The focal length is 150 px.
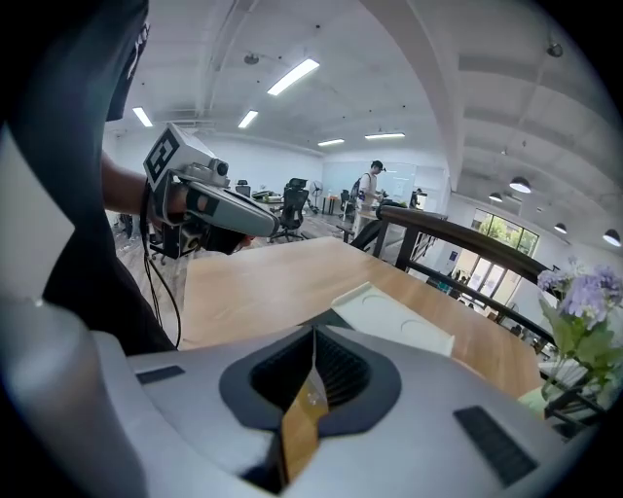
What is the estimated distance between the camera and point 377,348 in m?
0.06

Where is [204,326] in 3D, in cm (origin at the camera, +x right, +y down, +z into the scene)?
(-25.2, 17.7, 27.9)

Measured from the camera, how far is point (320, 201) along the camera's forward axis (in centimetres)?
597.4

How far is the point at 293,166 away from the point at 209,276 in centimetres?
589.3

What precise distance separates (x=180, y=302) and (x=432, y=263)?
4.03 m

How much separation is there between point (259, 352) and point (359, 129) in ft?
19.57

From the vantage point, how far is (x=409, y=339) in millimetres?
224

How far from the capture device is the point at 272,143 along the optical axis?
4467 mm

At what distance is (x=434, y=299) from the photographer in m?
0.44

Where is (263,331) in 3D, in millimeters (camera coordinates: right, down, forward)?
(-110, 183, 302)

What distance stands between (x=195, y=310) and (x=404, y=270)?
860 millimetres

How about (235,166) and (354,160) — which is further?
(354,160)

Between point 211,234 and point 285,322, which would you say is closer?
point 211,234

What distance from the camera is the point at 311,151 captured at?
533.9cm

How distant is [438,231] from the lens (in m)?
0.51

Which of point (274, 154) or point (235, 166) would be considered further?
point (274, 154)

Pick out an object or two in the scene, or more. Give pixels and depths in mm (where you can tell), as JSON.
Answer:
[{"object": "lid", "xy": [395, 317], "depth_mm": 276}, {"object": "person", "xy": [369, 199]}]

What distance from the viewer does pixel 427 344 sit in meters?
0.21
